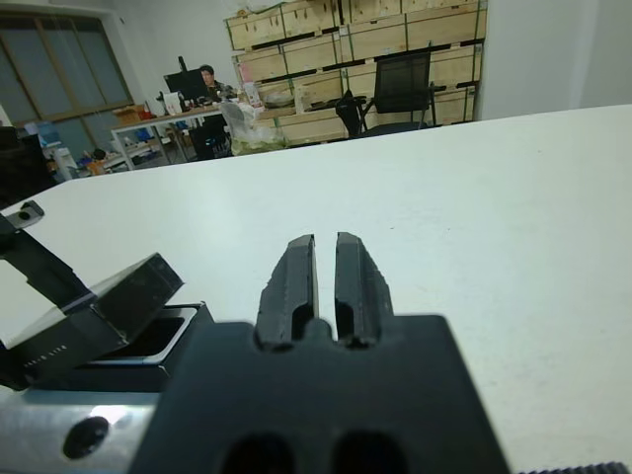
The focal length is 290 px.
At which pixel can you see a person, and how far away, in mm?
[208, 74], 3199 mm

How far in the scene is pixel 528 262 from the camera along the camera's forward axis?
205 millimetres

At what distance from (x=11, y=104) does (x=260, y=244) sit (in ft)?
14.570

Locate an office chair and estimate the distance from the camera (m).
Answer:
(400, 89), 2.070 m

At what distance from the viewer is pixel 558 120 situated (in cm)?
48.7

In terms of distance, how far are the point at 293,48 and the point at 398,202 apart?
268.9 centimetres

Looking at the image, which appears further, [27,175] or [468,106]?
[468,106]

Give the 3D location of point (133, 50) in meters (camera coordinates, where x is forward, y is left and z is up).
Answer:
(3.800, 2.541, 2.676)

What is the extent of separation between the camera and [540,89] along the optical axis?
1.980m

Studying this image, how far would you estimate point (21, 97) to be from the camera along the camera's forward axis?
9.834 ft

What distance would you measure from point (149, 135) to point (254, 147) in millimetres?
2145

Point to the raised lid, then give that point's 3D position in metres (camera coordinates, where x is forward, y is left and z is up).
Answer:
[94, 316], at (0.142, 0.113, -0.031)

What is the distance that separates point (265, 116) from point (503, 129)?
2.389 m

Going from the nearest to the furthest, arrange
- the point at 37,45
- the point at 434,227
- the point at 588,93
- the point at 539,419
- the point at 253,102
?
1. the point at 539,419
2. the point at 434,227
3. the point at 588,93
4. the point at 253,102
5. the point at 37,45

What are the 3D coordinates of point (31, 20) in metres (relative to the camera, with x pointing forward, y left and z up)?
(3.032, 3.317, 2.623)

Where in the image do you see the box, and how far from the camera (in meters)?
(149, 341), 0.169 meters

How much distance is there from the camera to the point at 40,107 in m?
3.187

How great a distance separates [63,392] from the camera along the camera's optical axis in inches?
6.82

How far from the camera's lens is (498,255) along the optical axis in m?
0.217

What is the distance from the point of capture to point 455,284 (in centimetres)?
19.9

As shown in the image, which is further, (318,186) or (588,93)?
(588,93)
